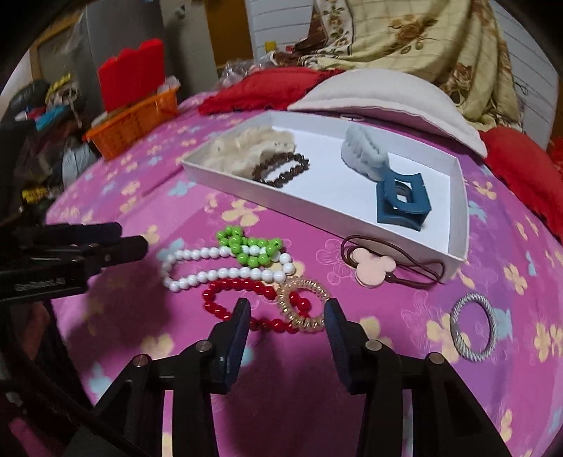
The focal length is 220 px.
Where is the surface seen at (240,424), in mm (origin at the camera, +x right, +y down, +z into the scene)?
(-27, 110, 102)

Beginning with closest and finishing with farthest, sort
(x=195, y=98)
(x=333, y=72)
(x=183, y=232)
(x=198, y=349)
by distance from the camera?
(x=198, y=349), (x=183, y=232), (x=333, y=72), (x=195, y=98)

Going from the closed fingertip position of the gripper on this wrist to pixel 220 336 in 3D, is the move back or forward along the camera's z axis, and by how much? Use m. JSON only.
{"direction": "back", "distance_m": 0.047}

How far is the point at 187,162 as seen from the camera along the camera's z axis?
249 millimetres

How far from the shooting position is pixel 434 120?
275mm

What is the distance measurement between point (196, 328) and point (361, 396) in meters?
0.126

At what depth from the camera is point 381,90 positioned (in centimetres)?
31.0

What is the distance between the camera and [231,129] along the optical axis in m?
0.306

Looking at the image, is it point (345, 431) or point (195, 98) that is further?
point (195, 98)

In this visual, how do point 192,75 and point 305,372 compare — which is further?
point 192,75

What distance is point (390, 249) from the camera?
15.6 centimetres

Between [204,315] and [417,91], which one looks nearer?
[204,315]

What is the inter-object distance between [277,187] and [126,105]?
0.557 meters

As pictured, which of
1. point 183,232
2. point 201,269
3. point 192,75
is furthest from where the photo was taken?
point 192,75

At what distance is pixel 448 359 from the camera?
0.109 meters

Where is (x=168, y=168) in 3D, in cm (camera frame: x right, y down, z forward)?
(-20.0, -14.1, 31.9)

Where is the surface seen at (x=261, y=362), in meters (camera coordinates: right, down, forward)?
(-0.014, 0.074, 0.129)

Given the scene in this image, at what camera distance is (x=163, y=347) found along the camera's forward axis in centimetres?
13.7

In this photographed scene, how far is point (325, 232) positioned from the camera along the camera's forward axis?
194 millimetres

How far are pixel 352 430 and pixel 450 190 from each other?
0.952 ft

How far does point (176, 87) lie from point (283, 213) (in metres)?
0.596

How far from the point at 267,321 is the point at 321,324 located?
3.7 cm

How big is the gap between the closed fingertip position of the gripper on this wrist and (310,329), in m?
0.024

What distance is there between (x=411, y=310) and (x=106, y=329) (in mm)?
268

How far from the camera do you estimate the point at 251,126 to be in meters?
0.334

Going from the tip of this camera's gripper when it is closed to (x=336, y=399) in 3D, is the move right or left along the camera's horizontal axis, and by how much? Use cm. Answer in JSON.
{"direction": "right", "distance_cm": 3.2}

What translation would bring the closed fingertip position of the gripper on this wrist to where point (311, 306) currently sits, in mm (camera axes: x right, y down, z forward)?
(19, 4, 21)
